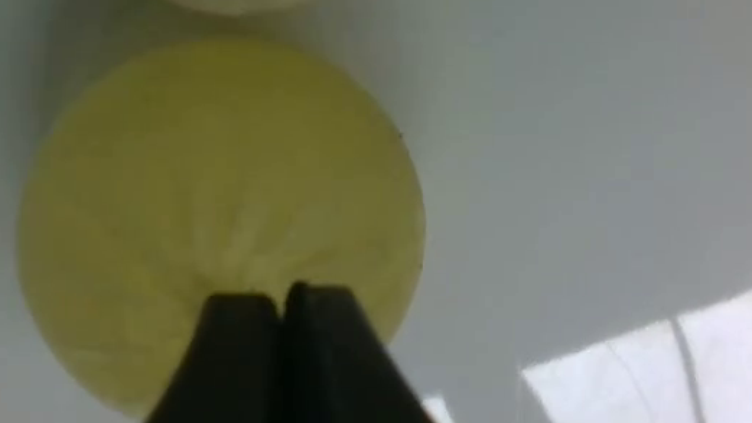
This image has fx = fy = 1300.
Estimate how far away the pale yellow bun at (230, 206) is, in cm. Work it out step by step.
Physical size ≈ 5.2 cm
Edge pixels: (19, 272), (407, 152)
Apparent size = √((407 − 19)² + (272 − 152)²) = 406 px
Depth = focal length × physical size ÷ apparent size = 1300 × 5.2 ÷ 406 = 16.7 cm
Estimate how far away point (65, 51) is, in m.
0.192
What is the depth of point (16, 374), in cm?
20.1
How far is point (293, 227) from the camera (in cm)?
15.7
